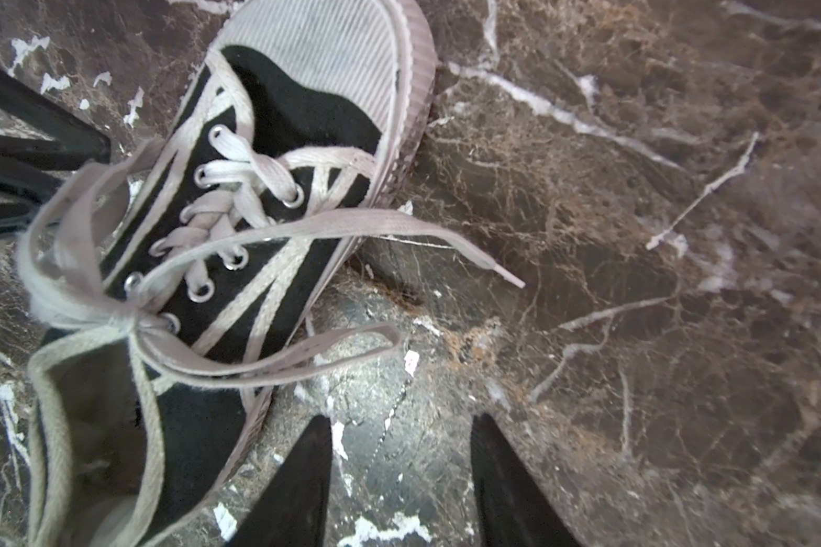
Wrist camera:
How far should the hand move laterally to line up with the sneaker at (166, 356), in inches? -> Roughly 2.9 in left for the sneaker at (166, 356).
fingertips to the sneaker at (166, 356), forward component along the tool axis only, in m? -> 0.023 m forward.
